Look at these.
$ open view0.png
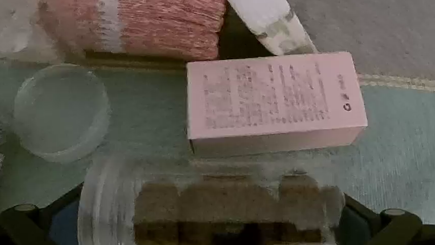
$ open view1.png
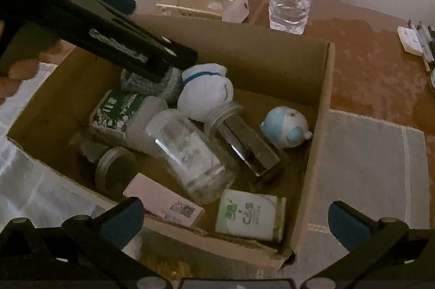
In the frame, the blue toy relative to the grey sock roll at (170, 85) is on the right.
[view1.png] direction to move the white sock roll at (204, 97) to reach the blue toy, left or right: right
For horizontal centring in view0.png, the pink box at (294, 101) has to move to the left.
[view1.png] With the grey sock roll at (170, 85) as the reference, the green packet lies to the right in the picture.
